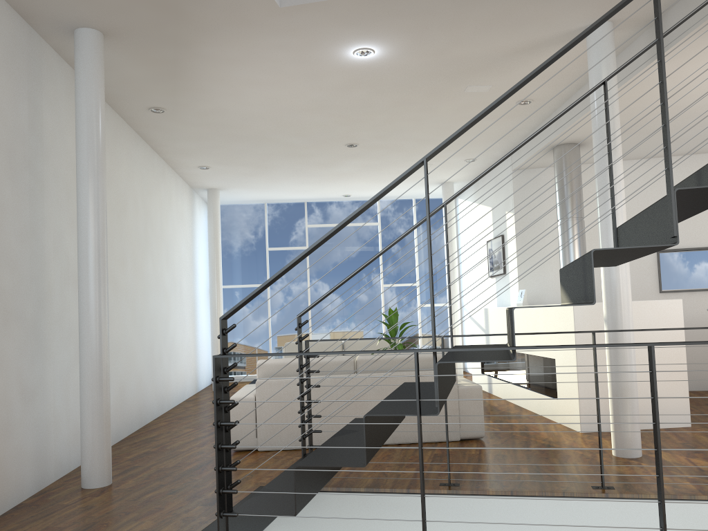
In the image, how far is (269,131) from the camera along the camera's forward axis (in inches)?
203

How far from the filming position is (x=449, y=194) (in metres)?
7.49

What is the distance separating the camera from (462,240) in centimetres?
821

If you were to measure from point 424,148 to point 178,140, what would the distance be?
229 cm

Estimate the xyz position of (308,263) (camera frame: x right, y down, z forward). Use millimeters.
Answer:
(-619, -252, 8371)

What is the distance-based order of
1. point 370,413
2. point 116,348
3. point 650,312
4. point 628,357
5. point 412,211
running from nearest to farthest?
point 370,413 → point 628,357 → point 650,312 → point 116,348 → point 412,211

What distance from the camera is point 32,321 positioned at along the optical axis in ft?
10.2

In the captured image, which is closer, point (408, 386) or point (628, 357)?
point (408, 386)

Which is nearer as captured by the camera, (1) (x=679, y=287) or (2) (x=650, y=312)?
(2) (x=650, y=312)

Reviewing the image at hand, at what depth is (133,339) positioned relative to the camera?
15.7 ft

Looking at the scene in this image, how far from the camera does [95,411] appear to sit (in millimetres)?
3142

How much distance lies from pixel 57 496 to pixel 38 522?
1.34 ft

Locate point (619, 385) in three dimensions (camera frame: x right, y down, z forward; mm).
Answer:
(1439, 562, 3318)

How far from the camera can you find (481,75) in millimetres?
4126

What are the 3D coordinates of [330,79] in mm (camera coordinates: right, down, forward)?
(-159, -1350, 4089)

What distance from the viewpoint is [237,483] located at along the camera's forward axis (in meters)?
2.12

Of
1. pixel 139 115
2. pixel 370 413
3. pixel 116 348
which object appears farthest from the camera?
pixel 139 115

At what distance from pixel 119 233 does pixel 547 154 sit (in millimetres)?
3703

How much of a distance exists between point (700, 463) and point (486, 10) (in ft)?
8.50

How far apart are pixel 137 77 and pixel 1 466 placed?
2.45 meters

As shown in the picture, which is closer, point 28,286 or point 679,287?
point 28,286

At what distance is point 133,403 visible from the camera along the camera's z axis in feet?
15.4

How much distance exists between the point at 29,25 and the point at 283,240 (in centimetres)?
530
